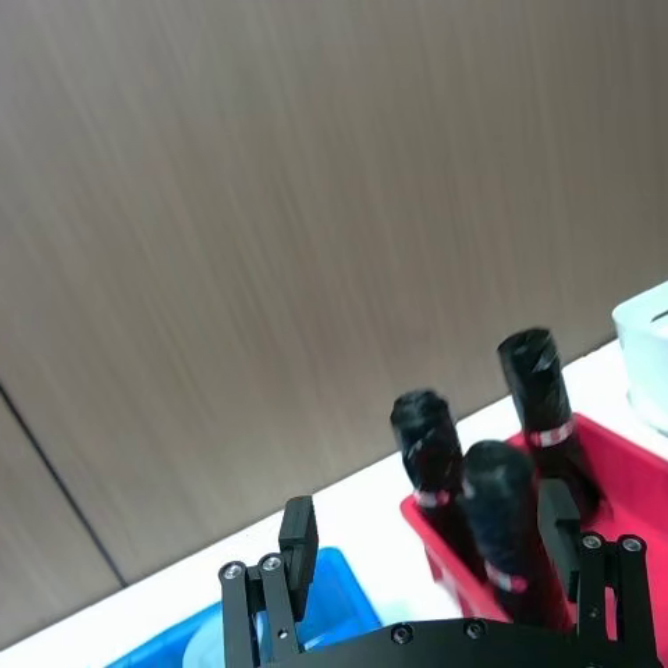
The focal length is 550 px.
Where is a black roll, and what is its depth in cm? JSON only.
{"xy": [530, 358], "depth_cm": 38.8}
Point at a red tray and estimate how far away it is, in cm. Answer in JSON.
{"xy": [657, 500], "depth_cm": 39.9}
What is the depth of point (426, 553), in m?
0.42
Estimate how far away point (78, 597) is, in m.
0.48
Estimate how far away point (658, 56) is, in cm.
62.4
